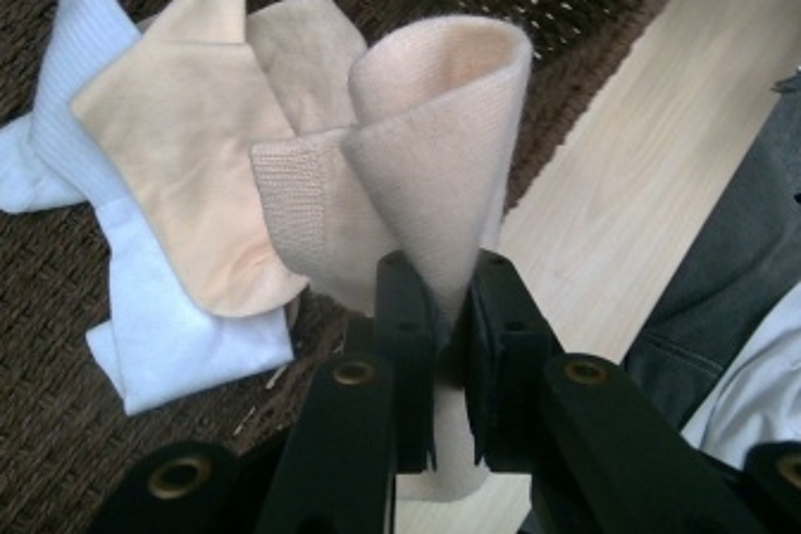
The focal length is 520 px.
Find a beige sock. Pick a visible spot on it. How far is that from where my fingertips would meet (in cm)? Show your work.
Where the fingertips would meet: pixel (435, 292), depth ≈ 11.4 cm
Beige sock: pixel (175, 110), depth ≈ 22.2 cm
Ahead = object depth - fingertip depth = 22.2 - 11.4 = 10.8 cm
Right of the fingertips ≈ -10.3 cm
Down from the fingertips ≈ -7.1 cm
Total distance = sqrt(ahead^2 + right^2 + down^2) = sqrt(10.8^2 + (-10.3)^2 + (-7.1)^2) = 16.5 cm
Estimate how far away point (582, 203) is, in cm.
32.4
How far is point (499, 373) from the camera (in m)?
0.077
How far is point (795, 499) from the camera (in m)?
0.051
